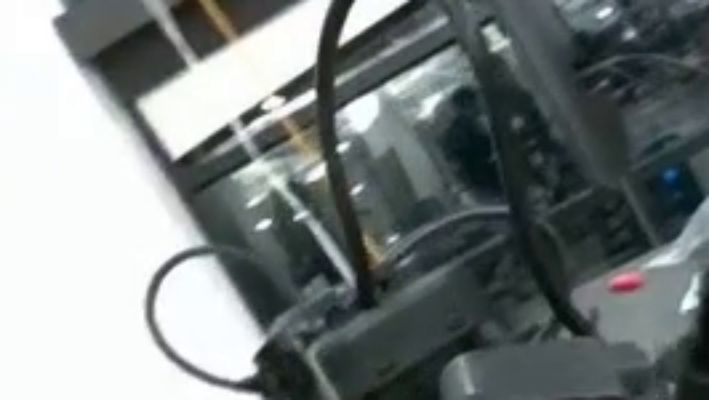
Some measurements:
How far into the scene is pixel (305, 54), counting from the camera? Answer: Approx. 356.2 cm.
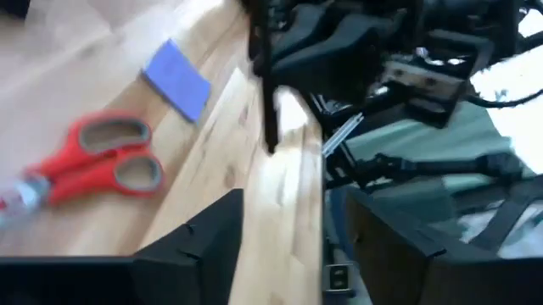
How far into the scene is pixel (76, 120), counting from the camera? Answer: Approx. 20.1 cm.
